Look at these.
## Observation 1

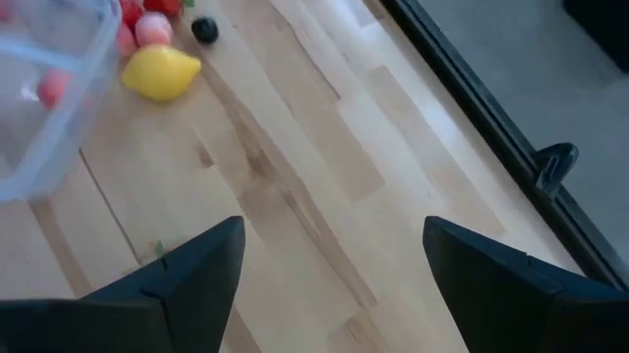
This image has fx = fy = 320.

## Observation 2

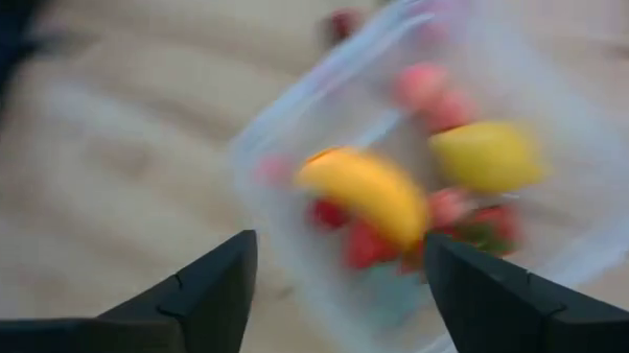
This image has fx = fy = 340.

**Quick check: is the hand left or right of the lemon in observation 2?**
Left.

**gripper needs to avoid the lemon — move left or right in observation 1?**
Right.

